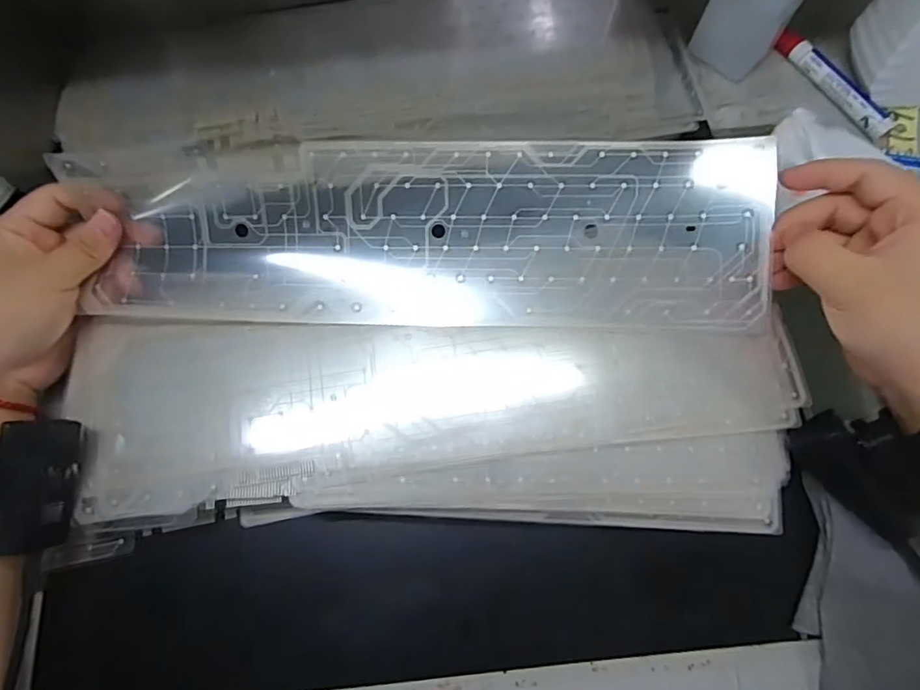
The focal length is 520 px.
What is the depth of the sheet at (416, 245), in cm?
31.9
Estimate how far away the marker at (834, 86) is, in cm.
40.2
